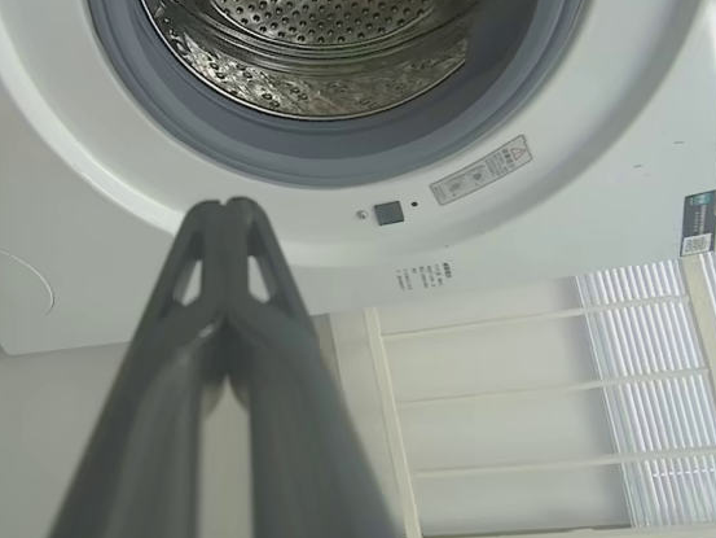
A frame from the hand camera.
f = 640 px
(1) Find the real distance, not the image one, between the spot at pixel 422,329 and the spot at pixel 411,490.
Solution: About 1.6 feet
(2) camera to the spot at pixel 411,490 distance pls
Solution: About 6.7 feet
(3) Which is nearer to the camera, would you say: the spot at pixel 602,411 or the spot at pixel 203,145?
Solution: The spot at pixel 203,145
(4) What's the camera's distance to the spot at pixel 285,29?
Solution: About 2.7 feet
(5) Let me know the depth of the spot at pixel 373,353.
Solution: About 7.1 feet
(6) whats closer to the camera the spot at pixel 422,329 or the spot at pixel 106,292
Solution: The spot at pixel 106,292
